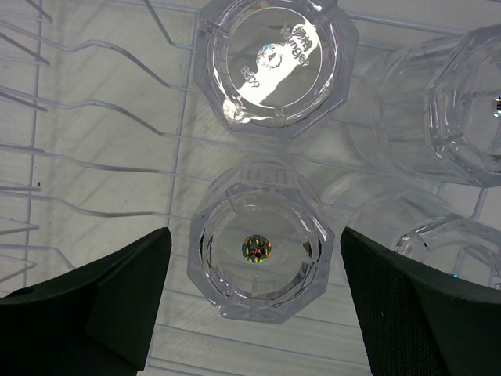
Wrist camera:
the dish rack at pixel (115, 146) lateral displacement relative to the gripper - left by 11 centimetres
forward gap from the jaw tips along the approach axis to the dish rack - 10 centimetres
